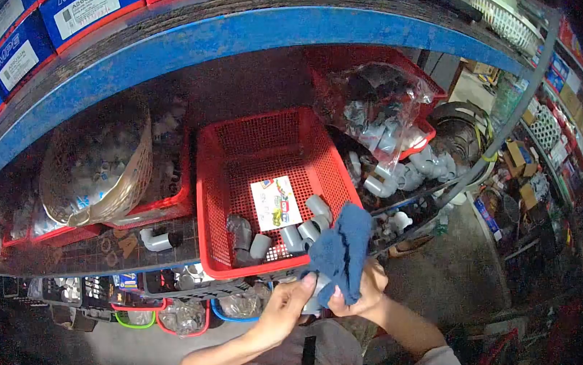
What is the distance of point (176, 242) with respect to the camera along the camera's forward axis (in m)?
0.417

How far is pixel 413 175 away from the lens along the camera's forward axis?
50.1 cm

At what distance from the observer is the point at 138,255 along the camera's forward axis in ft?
1.301

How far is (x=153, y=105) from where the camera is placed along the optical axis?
1.369 ft

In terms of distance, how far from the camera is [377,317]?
9.56 inches

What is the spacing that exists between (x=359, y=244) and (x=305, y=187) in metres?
0.310

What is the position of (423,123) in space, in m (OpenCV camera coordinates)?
(0.387, -0.169, 0.543)

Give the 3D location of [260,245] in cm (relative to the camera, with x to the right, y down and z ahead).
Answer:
(-5.6, 11.7, 40.3)

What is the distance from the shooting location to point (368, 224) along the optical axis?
215 millimetres

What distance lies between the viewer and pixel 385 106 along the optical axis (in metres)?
0.358

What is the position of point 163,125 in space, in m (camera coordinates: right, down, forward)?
(-0.283, -0.130, 0.426)

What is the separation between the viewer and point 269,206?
1.561ft

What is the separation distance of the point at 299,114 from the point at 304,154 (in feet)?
0.346

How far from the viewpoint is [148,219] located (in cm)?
42.4
